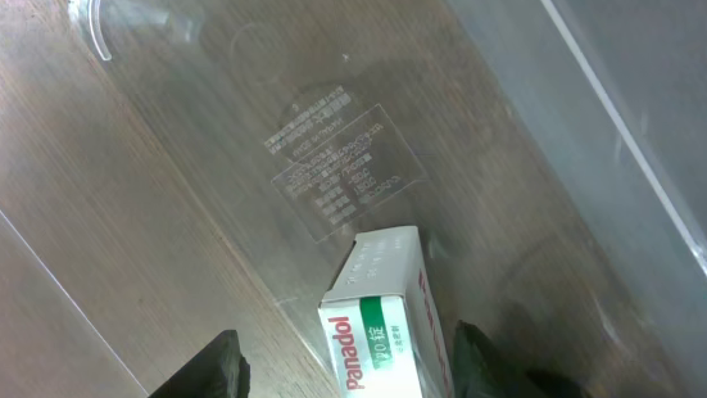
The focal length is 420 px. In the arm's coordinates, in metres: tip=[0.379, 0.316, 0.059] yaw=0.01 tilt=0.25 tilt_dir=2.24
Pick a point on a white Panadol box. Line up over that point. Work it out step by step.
White Panadol box: at (377, 311)
Where the gripper would land: (335, 331)
Error right in the image: about 0.011 m
Error up in the image: about 0.006 m
Image right, in the arm's axes = (cos(yaw), sin(yaw)) = (cos(0.01), sin(0.01)) = (1.000, 0.010)
Image up, in the arm's axes = (-sin(yaw), cos(yaw)) = (-0.010, 1.000)
Move = error right * image right + error up * image up = 0.011 * (1.000, 0.010) + 0.006 * (-0.010, 1.000) = (0.011, 0.006) m
Target = tip + move = (0.379, 0.316) + (0.011, 0.006) = (0.390, 0.322) m
Length of the move = sqrt(0.011^2 + 0.006^2) = 0.013 m
Lined up already (within 0.02 m)? 0.013 < 0.02, so yes
